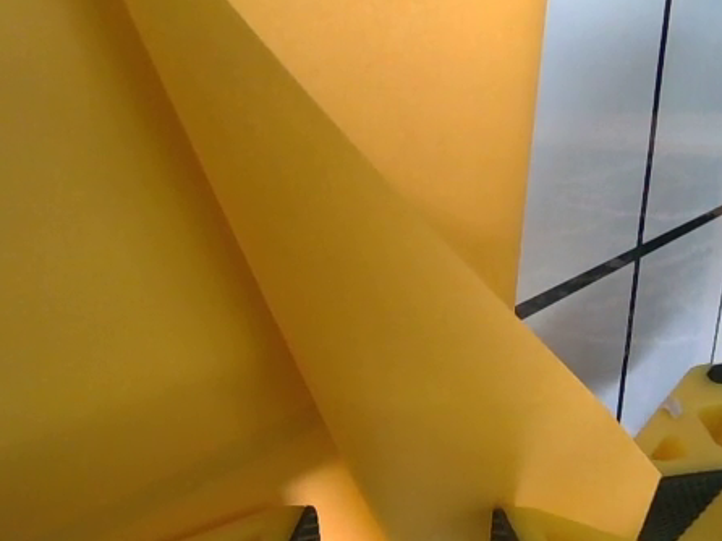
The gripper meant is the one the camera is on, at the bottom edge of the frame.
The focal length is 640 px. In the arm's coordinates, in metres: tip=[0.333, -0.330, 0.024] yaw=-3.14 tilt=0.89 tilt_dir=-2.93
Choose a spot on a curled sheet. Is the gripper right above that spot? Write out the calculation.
Curled sheet: at (201, 188)
Spot straight below the gripper: (374, 519)
Gap right in the picture ≈ -0.020 m
Gap up in the picture ≈ 0.051 m
Picture right, in the arm's axes = (cos(yaw), sin(yaw)) = (cos(-3.14), sin(-3.14)) = (-1.000, -0.002)
Picture up, in the arm's axes = (-sin(yaw), cos(yaw)) = (0.002, -1.000)
Move = gap right × picture right + gap up × picture up = -0.020 × (-1.000, -0.002) + 0.051 × (0.002, -1.000) = (0.020, -0.051) m
Goal = tip + move = (0.333, -0.330) + (0.020, -0.051) = (0.353, -0.381) m
Distance to move = √(0.020² + (-0.051)²) = 0.055 m
Lined up (within 0.02 m)? 0.055 ≥ 0.02, so no
